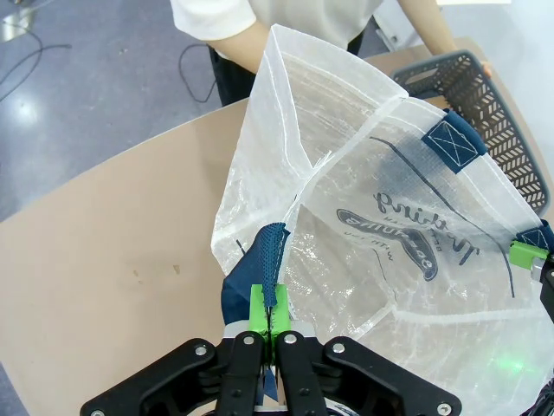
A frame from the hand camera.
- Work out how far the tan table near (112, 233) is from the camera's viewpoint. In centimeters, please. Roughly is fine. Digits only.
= 41
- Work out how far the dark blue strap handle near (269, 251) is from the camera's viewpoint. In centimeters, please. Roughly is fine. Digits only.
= 14
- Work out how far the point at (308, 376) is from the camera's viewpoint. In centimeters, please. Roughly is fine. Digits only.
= 8
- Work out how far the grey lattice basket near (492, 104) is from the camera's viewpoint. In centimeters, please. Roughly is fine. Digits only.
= 39
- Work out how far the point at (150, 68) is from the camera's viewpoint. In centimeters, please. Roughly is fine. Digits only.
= 138
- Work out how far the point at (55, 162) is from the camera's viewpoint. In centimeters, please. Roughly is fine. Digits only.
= 123
